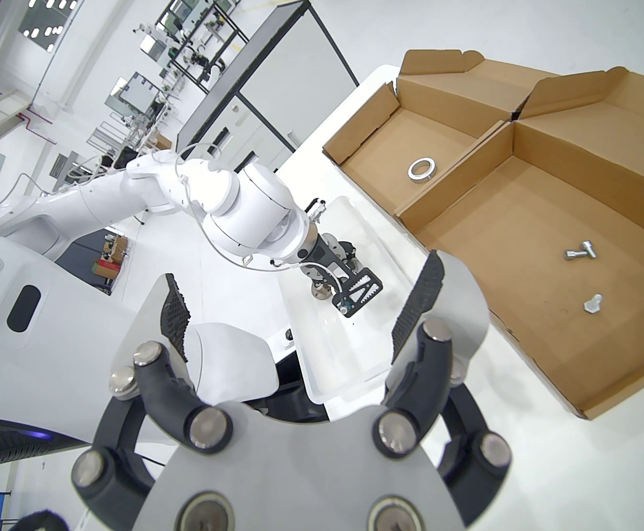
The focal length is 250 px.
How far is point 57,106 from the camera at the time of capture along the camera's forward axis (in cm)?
436.4

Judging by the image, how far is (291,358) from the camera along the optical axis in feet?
2.906

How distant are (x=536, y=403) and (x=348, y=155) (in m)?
0.592

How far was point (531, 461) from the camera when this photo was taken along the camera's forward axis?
26.3cm

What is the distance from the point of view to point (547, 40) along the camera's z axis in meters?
1.173

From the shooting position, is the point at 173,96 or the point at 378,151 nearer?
the point at 378,151

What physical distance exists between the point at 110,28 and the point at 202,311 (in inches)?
233.92

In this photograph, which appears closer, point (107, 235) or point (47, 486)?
point (47, 486)

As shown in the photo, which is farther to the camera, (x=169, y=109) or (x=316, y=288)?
(x=169, y=109)

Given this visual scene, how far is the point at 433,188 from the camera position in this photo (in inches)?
15.54

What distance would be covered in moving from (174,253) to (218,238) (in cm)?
384.5

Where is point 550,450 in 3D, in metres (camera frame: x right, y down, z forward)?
(0.244, 0.197, 0.258)

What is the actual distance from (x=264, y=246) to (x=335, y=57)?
0.964 meters

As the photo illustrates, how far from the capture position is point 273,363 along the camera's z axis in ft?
1.954

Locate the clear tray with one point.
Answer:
(343,327)

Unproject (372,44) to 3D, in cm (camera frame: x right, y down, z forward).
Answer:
(46.1, -202.9, 217.4)

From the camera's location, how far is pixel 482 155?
386 mm

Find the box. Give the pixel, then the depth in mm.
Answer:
(557, 145), 317 mm

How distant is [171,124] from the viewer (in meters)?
4.146
